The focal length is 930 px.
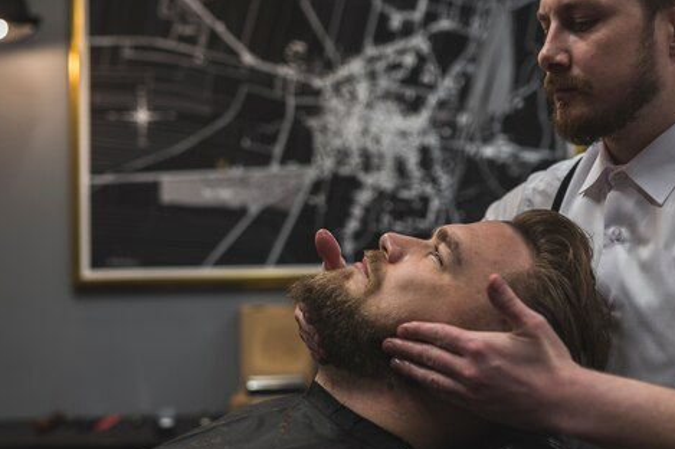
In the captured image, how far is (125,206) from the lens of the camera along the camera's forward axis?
3495 mm

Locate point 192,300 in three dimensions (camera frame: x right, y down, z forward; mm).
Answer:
(-548, 286, 3536)

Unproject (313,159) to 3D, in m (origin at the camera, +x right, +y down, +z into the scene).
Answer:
(-0.09, -0.25, 3.51)

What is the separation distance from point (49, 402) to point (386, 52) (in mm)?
1830

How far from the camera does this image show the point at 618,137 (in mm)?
1622

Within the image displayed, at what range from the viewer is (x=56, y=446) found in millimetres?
3066

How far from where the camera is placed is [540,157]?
3.52 metres

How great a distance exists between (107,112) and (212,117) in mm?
390

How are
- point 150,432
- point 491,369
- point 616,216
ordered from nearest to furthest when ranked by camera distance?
point 491,369 → point 616,216 → point 150,432

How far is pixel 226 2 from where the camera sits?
139 inches

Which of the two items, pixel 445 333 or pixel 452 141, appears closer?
pixel 445 333

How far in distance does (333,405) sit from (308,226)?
6.02 ft

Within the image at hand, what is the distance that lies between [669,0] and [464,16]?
80.0 inches

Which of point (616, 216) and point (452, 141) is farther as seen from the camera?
point (452, 141)

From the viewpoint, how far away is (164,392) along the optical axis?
139 inches

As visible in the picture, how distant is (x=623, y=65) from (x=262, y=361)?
2163 mm

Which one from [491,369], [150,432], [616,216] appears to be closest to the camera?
[491,369]

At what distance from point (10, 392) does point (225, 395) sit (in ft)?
2.64

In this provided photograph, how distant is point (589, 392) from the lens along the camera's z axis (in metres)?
1.22

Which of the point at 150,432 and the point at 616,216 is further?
the point at 150,432

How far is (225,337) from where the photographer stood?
3533mm

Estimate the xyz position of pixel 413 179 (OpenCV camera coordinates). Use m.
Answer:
(0.29, -0.17, 3.52)

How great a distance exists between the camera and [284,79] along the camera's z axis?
3.51 meters
